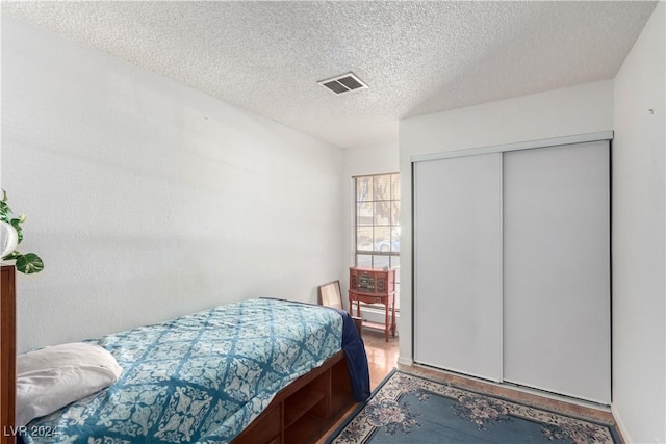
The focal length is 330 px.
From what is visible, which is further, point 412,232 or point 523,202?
point 412,232

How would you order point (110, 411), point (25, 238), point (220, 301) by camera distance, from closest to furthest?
point (110, 411), point (25, 238), point (220, 301)

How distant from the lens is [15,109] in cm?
179

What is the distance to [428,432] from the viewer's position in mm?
2174

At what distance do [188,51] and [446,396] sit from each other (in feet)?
10.4

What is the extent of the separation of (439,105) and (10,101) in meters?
3.02

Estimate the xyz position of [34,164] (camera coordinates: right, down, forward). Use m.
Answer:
(-1.69, -0.32, 1.86)

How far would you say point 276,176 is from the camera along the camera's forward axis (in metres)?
3.54

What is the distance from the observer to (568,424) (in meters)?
2.26

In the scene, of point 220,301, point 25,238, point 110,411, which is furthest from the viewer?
point 220,301

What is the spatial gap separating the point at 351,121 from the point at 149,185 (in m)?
2.05

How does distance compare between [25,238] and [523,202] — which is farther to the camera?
[523,202]

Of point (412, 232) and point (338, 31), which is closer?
point (338, 31)

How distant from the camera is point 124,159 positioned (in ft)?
7.39

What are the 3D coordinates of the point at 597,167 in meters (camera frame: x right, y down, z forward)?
(2.04, -0.42, 2.51)

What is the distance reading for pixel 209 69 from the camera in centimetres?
237

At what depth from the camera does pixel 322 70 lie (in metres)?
2.35

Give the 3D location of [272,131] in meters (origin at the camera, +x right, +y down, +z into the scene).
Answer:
(-0.65, -0.96, 3.48)

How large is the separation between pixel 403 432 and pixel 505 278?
153cm

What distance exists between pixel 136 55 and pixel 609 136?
3424mm

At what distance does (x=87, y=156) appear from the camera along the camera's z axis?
207cm

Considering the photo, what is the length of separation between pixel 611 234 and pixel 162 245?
3.38 metres

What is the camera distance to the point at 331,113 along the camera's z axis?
3.27 metres
